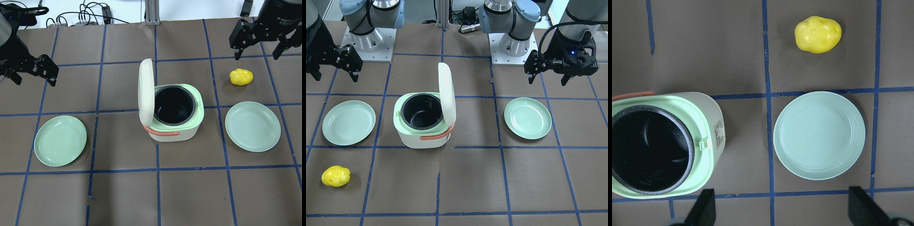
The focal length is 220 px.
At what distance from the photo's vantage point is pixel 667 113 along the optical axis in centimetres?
30.7

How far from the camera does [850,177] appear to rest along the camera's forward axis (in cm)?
52.0

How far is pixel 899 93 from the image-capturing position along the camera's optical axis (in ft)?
1.596

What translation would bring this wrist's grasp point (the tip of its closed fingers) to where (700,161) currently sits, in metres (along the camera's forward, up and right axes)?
(0.167, -0.015, -0.109)

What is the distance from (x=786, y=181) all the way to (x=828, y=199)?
4.43 inches

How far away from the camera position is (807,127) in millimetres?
492

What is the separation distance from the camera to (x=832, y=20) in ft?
1.416

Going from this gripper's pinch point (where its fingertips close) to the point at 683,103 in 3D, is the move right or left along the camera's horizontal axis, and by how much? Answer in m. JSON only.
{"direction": "left", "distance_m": 0.131}

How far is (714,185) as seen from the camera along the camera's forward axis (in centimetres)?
52.5

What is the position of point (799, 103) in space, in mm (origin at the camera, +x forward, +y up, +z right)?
(474, 19, 72)

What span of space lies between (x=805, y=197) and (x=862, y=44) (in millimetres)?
378

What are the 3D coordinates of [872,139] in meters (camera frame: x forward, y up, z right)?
(0.504, -0.065, 0.247)

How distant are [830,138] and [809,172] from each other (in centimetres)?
9.2

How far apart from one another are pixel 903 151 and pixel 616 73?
67.8 centimetres

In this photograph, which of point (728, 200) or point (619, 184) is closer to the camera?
point (619, 184)

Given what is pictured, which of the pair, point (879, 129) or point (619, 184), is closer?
point (619, 184)

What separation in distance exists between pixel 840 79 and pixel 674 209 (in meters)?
0.504

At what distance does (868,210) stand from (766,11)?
1.434ft

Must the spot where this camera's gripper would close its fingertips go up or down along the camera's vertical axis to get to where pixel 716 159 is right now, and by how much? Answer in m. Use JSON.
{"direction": "down", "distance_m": 0.023}

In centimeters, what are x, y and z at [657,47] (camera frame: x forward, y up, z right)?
(47.4, 13.9, -23.7)

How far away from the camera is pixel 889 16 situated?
0.460 meters

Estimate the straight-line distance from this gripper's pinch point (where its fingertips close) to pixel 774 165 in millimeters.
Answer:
363

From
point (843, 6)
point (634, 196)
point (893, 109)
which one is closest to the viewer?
point (634, 196)

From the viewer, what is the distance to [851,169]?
51.7 cm

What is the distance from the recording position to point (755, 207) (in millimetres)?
535

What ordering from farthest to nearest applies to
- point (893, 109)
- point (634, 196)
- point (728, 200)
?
point (728, 200), point (893, 109), point (634, 196)
